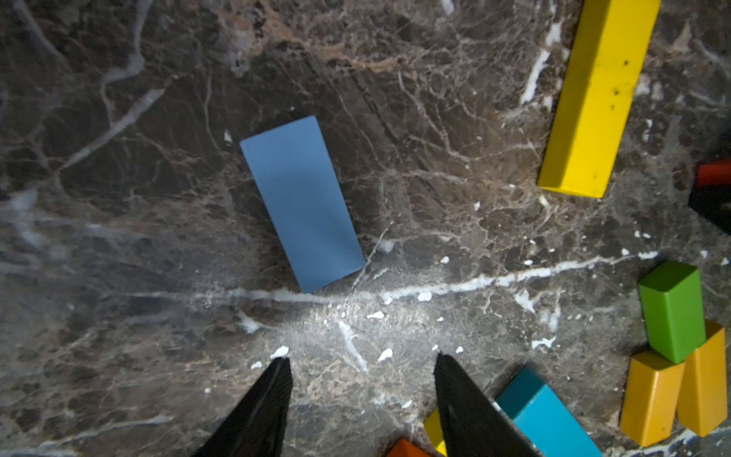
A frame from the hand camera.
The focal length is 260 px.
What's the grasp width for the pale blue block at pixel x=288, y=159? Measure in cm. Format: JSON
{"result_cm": 2.9}
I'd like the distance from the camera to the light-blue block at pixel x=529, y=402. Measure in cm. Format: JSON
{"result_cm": 14.8}
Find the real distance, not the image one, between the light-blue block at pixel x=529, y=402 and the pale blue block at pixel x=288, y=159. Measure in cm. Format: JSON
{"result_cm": 18.1}
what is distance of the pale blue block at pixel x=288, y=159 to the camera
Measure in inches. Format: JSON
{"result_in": 3.7}
